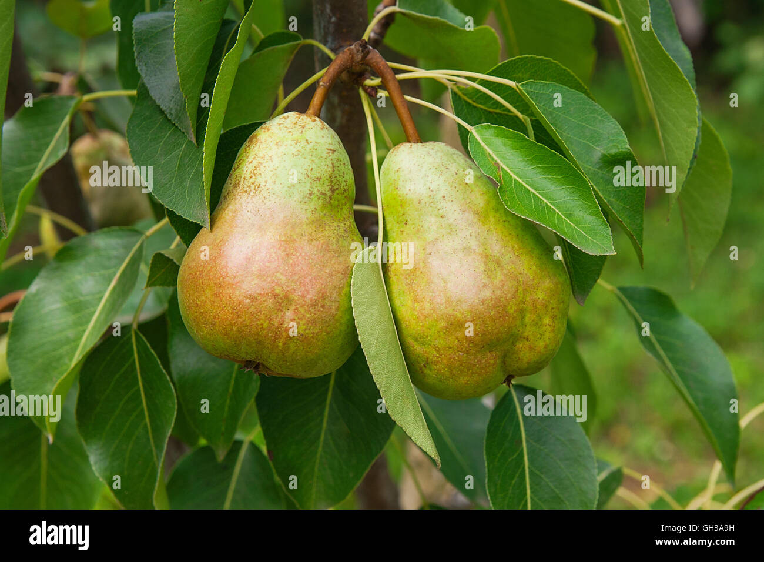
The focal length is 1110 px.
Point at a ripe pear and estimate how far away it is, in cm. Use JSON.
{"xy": [277, 254], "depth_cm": 43.8}
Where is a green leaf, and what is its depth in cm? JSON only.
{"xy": [386, 351], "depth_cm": 43.8}
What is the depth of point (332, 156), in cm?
47.3
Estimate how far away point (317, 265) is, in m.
0.442
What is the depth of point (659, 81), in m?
0.498
